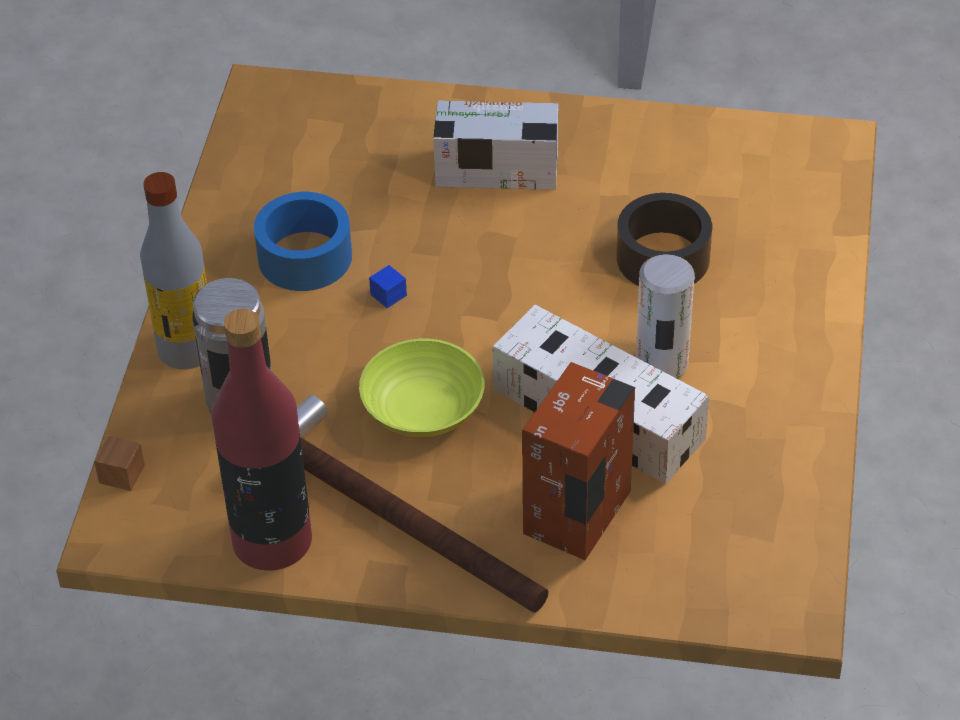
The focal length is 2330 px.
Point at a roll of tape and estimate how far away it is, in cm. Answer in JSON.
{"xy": [299, 220], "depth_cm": 246.8}
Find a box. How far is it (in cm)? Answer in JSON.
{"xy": [577, 460], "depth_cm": 207.8}
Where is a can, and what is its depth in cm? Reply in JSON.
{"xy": [665, 313], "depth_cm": 225.0}
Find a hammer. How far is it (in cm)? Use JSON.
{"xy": [412, 517], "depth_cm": 218.6}
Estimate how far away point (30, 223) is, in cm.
382.2
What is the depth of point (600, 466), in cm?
211.3
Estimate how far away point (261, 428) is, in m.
2.037
